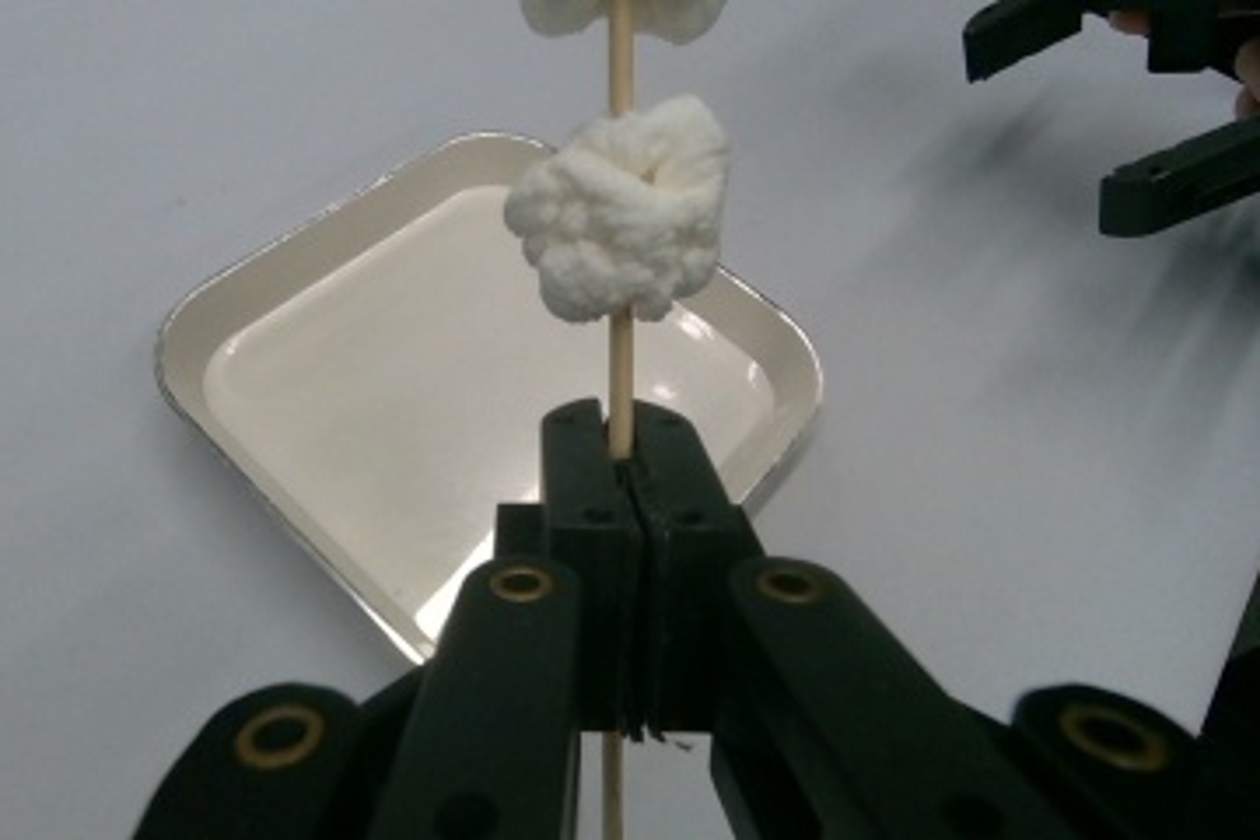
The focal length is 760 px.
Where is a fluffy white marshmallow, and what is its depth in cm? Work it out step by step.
Location: (617, 201)
Opposite edges: (532, 265), (727, 171)
Apparent size = sqrt((727 - 532)^2 + (265 - 171)^2) = 216 px
Physical size ≈ 2.5 cm
Depth = focal length * physical size / apparent size = 760 * 2.5 / 216 = 8.8 cm
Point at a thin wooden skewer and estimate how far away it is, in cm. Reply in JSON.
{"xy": [628, 411], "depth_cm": 9.8}
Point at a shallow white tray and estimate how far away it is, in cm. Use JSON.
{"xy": [369, 358], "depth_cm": 22.5}
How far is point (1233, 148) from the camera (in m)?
0.204
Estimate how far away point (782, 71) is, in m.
0.334
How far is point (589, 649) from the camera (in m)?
0.080
